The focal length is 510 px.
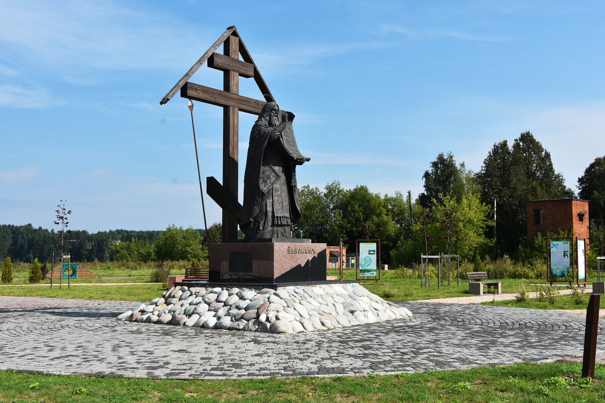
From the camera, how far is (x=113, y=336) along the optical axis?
853 centimetres

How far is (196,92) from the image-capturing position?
459 inches

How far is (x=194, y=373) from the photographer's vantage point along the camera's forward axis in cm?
566

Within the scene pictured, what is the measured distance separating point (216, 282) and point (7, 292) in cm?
1346

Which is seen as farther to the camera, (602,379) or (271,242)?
(271,242)

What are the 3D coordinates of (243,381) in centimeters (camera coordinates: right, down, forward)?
(-62, 187, 528)

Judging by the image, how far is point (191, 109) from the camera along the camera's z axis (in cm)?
1170

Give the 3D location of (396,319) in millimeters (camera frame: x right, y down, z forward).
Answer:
(1992, 2519, 10836)

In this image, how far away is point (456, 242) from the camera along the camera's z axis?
39031 millimetres

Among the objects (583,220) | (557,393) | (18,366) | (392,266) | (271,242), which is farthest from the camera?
(392,266)

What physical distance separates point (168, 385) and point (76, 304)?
37.3ft

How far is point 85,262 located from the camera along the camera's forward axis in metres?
48.5

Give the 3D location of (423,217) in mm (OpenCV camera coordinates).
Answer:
(7394, 968, 31016)

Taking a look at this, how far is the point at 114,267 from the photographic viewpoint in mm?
47344

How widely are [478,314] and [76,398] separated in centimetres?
957

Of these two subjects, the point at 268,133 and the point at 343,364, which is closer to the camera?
the point at 343,364

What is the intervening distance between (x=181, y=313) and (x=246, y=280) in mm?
1528

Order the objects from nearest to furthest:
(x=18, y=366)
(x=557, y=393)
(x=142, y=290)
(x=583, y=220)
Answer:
(x=557, y=393) → (x=18, y=366) → (x=142, y=290) → (x=583, y=220)

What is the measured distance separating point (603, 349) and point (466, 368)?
258 centimetres

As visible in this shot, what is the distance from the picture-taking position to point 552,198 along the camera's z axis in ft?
166

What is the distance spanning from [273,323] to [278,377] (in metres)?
3.55

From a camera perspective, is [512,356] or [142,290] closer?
[512,356]

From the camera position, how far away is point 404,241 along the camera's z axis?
53719 millimetres
